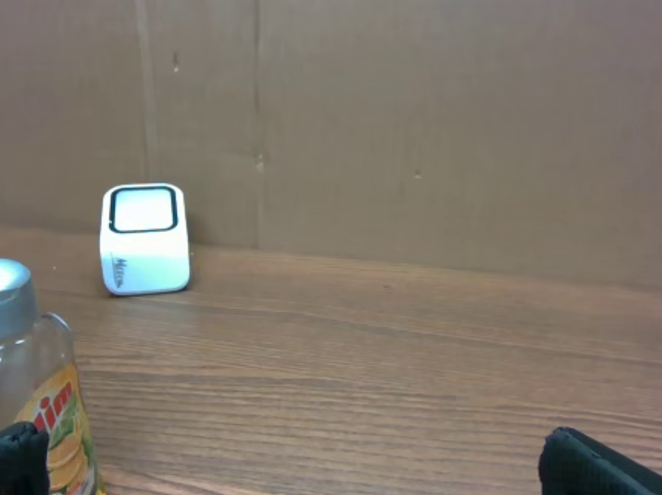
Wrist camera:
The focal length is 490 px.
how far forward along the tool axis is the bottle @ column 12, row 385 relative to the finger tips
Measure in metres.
About 0.102 metres.
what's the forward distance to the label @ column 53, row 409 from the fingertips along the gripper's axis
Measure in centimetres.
Close to 10.9 centimetres.
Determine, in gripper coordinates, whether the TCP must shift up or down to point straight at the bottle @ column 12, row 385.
It's down.
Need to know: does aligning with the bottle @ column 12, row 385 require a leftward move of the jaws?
Yes
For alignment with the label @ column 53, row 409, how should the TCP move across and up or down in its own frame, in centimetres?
Go 11.9 centimetres left and 8.4 centimetres down.
